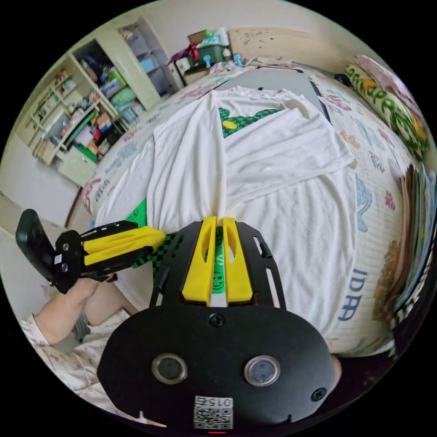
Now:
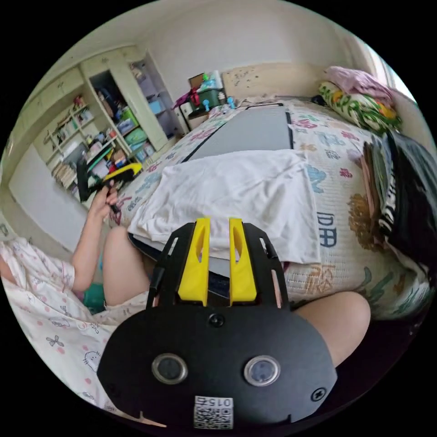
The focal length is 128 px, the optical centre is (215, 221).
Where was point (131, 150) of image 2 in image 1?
[117, 111]
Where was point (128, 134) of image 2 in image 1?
[114, 96]
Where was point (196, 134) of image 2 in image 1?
[190, 90]
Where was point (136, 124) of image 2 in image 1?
[124, 84]
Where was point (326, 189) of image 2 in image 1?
[370, 226]
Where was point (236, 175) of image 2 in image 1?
[245, 173]
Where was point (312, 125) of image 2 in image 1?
[346, 107]
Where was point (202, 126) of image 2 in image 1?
[200, 82]
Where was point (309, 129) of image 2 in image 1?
[344, 111]
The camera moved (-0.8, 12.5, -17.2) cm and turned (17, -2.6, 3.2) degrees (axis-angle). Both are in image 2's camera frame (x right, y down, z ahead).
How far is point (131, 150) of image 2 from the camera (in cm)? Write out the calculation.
Same point in image 1: (117, 111)
Lens distortion: too large to triangulate
Depth ≈ 201.4 cm
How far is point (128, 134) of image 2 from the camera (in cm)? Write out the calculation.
Same point in image 1: (114, 96)
Lens distortion: too large to triangulate
Depth ≈ 192.6 cm
